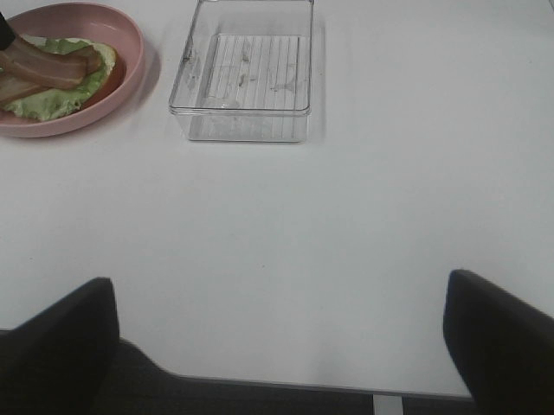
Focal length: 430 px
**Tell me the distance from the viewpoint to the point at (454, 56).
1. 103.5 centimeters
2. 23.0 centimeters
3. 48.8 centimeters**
3

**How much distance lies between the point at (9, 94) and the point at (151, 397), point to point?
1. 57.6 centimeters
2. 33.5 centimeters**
2

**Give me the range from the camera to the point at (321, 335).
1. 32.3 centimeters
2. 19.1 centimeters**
1

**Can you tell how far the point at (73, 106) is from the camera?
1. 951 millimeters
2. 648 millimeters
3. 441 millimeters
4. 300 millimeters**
3

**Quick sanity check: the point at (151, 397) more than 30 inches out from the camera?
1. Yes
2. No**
2

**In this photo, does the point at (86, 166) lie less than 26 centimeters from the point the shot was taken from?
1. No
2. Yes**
1

